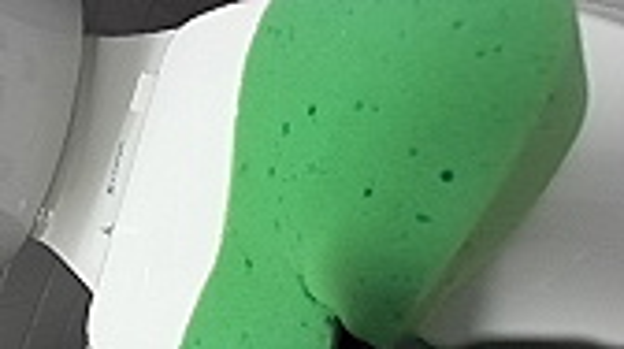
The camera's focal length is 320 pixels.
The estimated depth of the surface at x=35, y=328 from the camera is 60.6 cm.
